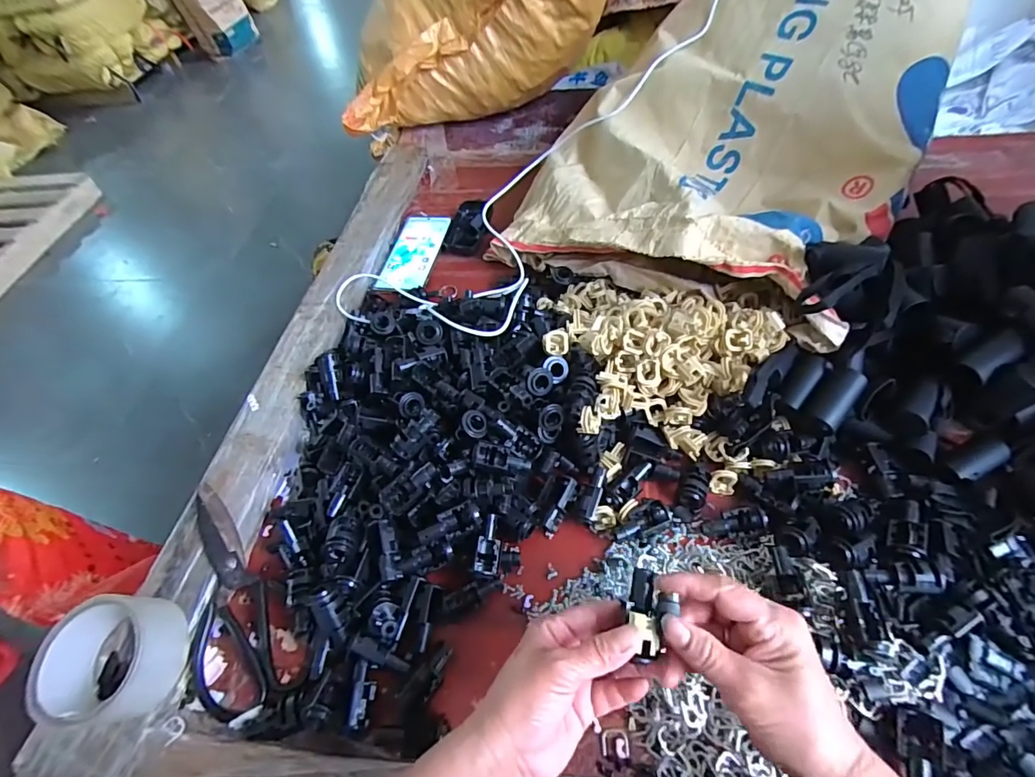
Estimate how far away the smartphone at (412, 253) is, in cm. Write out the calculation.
Edge pixels: (373, 288), (450, 219)
Physical size parallel to the image plane ≈ 15.1 cm
Size in the image = √((450 − 373)² + (288 − 219)²) = 103 px
Focal length ≈ 500 px
Depth = focal length × physical size ÷ size in the image = 500 × 15.1 ÷ 103 = 73.3 cm
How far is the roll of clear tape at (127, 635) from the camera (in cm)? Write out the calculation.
Edge pixels: (32, 662), (186, 662)
Physical size parallel to the image plane ≈ 11.9 cm
Size in the image = 186 − 32 = 154 px
Depth = focal length × physical size ÷ size in the image = 500 × 11.9 ÷ 154 = 38.6 cm
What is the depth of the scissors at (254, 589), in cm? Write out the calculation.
Edge pixels: (215, 493), (209, 715)
Physical size parallel to the image plane ≈ 18.7 cm
Size in the image = √((215 − 209)² + (715 − 493)²) = 222 px
Depth = focal length × physical size ÷ size in the image = 500 × 18.7 ÷ 222 = 42.1 cm
